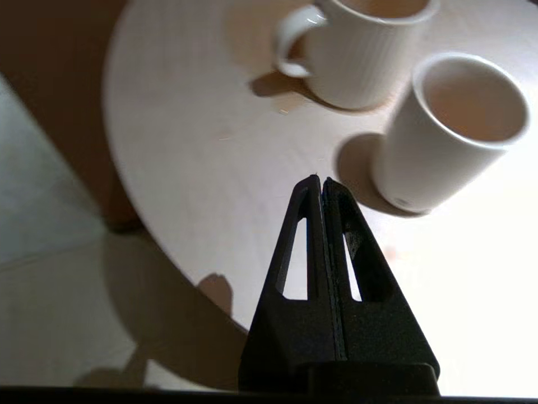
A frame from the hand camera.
**What does the smooth white cup @ <460, 121> measure lengthwise?**
11.6 centimeters

**Is the smooth white cup @ <460, 121>'s width under 10 centimeters?**
yes

**What's the distance to the smooth white cup @ <460, 121> from the camera position?**
27.2 centimeters

